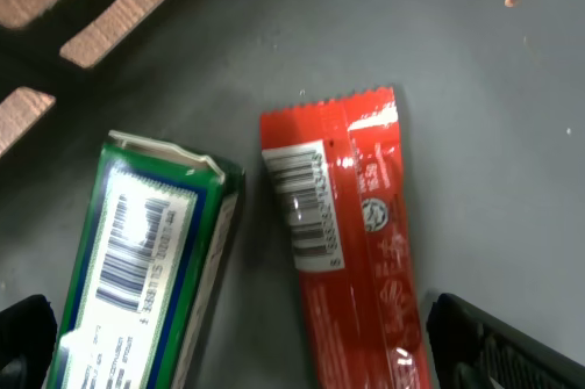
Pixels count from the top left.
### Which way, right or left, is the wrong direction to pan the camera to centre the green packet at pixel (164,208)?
right

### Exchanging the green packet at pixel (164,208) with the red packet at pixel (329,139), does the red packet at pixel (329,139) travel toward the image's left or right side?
left

